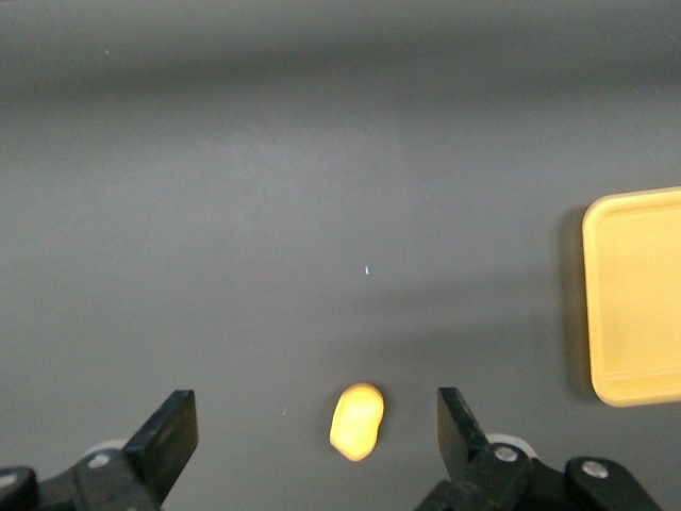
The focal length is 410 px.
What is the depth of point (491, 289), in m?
0.535
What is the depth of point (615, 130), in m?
0.512
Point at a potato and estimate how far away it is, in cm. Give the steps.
Pixel: (356, 423)
Opposite edges: (347, 458), (366, 383)
Size in the image = sqrt((366 - 347)^2 + (458 - 383)^2) = 77 px
True size: about 9.4 cm
Depth = focal length * true size / size in the image = 410 * 9.4 / 77 = 50.1 cm
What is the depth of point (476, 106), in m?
0.509
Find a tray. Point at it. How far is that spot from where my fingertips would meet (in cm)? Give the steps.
Where the fingertips would meet: at (317, 416), depth: about 16.4 cm
Tray: at (628, 389), depth: about 53.6 cm
Forward = object depth - fingertip depth = 53.6 - 16.4 = 37.2 cm
Right of the fingertips: about 38.3 cm
Down from the fingertips: about 10.7 cm
Straight-line distance = sqrt(forward^2 + right^2 + down^2) = sqrt(37.2^2 + 38.3^2 + 10.7^2) = 54.5 cm
